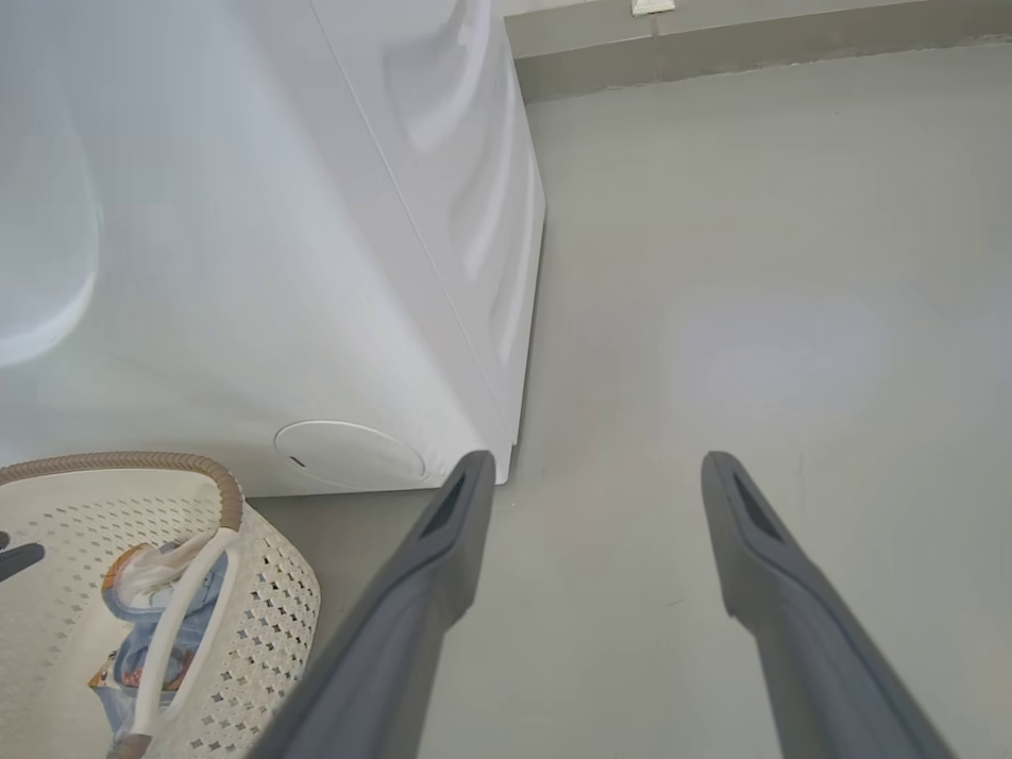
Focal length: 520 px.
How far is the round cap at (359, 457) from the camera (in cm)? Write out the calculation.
Physical size ≈ 10.8 cm
Endpoints: (274, 440), (424, 470)
Apparent size = √((424 − 274)² + (470 − 440)²) = 153 px
Distance from the camera = focal length × physical size / apparent size = 520 × 10.8 / 153 = 36.7 cm
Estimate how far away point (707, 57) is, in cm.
81.7
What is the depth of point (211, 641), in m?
0.279
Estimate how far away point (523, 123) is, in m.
0.567
